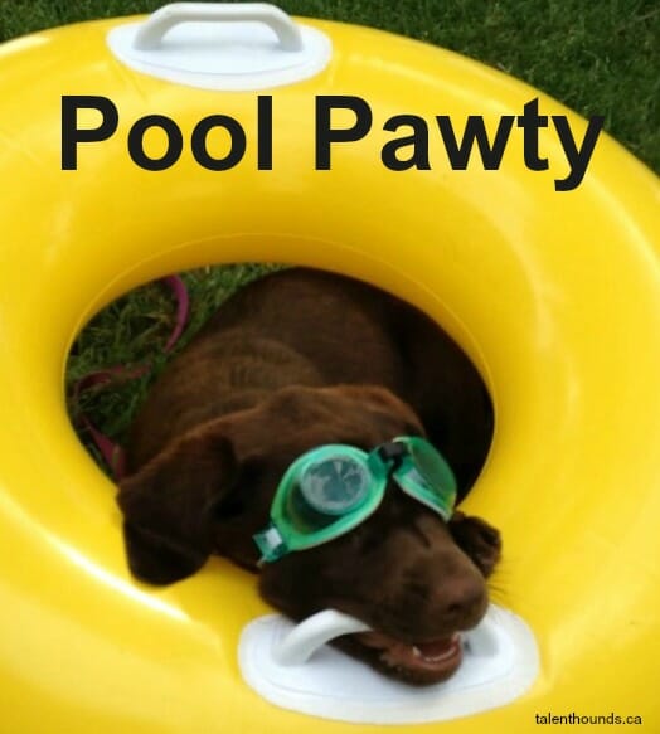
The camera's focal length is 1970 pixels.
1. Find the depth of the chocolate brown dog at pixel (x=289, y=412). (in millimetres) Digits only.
1322
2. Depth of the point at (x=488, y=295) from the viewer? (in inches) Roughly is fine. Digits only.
61
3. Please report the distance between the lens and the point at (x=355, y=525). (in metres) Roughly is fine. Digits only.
1.25
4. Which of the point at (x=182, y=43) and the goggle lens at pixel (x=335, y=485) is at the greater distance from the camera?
point at (x=182, y=43)
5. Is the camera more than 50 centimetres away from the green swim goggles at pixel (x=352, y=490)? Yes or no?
yes
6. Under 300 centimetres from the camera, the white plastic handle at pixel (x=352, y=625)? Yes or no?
yes
